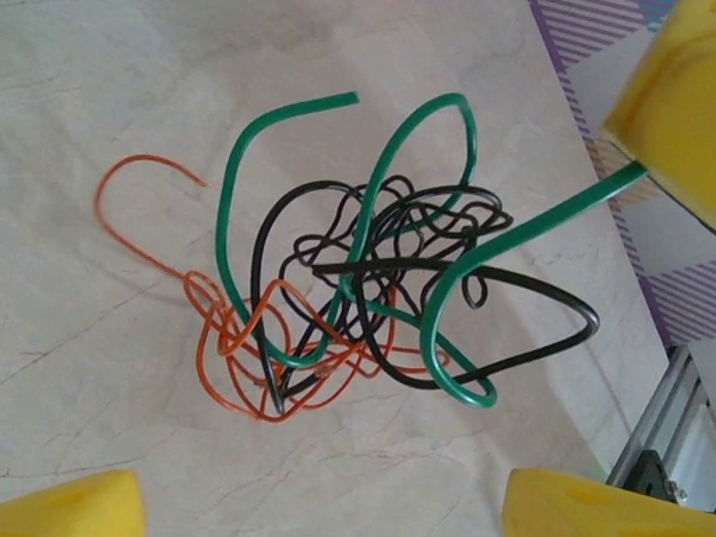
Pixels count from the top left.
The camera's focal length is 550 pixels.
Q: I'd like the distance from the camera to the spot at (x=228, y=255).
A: The distance from the camera to the spot at (x=228, y=255) is 24cm.
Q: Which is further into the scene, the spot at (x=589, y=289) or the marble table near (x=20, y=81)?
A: Comparing the spot at (x=589, y=289) with the marble table near (x=20, y=81), the object at greater depth is the spot at (x=589, y=289).
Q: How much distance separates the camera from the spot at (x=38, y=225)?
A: The spot at (x=38, y=225) lies at roughly 19cm from the camera.
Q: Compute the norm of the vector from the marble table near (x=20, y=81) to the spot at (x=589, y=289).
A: As the crow flies, the marble table near (x=20, y=81) to the spot at (x=589, y=289) is 47cm.
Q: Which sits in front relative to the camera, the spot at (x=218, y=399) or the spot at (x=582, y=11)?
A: Of the spot at (x=218, y=399) and the spot at (x=582, y=11), the camera is closer to the spot at (x=218, y=399).
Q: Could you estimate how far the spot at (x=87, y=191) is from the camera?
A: The spot at (x=87, y=191) is at a depth of 20cm.
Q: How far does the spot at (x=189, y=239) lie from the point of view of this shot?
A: Seen from the camera, the spot at (x=189, y=239) lies at a depth of 23cm.
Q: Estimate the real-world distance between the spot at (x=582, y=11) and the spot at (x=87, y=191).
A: Between the spot at (x=582, y=11) and the spot at (x=87, y=191), the distance is 61cm.
